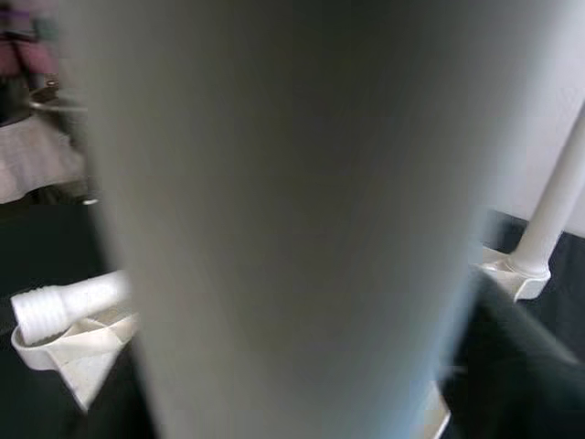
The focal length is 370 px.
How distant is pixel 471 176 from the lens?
0.058m

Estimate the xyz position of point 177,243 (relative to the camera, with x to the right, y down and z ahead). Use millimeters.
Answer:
(-19, 4, 62)

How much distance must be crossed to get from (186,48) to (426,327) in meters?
0.059

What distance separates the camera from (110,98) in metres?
0.068

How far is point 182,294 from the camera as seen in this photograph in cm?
6.2

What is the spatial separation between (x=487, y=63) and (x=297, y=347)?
52mm

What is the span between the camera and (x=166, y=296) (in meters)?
0.063

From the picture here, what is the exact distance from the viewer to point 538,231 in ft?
1.573

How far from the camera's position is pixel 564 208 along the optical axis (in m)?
0.453

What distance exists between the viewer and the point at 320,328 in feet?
0.186

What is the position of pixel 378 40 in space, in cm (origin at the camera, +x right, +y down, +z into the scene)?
(1.1, -2.3, 4.9)

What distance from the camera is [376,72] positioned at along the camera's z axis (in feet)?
0.161

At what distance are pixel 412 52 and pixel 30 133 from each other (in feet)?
3.474

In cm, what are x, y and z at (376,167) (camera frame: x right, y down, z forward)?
(1.2, -0.7, 5.2)

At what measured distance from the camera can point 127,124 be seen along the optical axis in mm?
66

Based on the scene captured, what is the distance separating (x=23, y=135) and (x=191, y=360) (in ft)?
3.473
